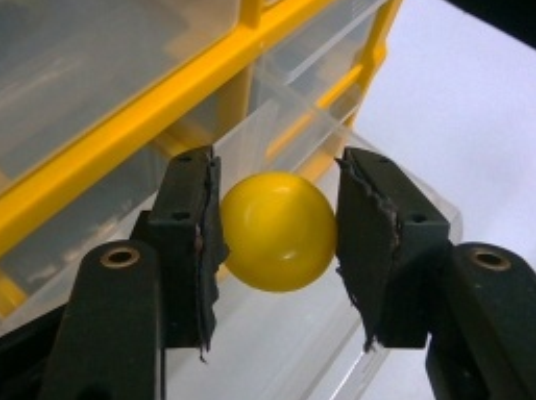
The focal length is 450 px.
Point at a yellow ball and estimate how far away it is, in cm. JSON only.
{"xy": [276, 215], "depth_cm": 8.9}
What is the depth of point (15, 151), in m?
0.11
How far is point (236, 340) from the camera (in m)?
0.30
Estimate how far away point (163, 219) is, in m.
0.07
